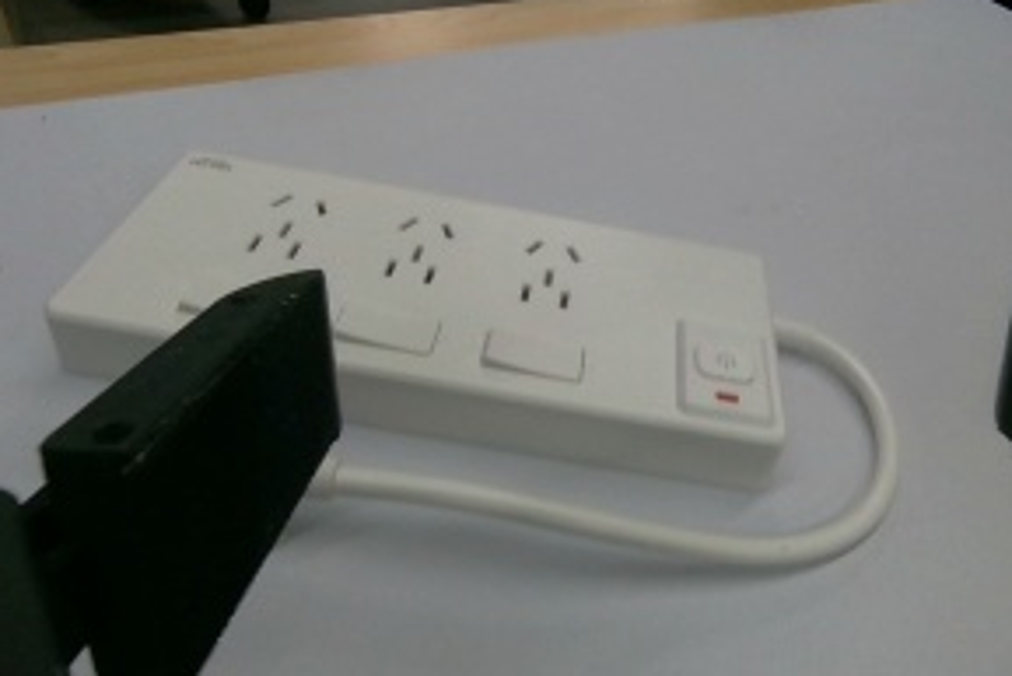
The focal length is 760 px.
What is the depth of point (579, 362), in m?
0.225
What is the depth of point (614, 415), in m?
0.216
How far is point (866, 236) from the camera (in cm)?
34.6
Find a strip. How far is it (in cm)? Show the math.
Position in the image: (425, 309)
Edges: (92, 253), (774, 374)
Span in pixels = √((774 - 92)² + (374 - 253)²) = 693 px
Physical span ≈ 21.0 cm
Distance from the camera = focal length · physical span / span in pixels = 760 · 21.0 / 693 = 23.0 cm
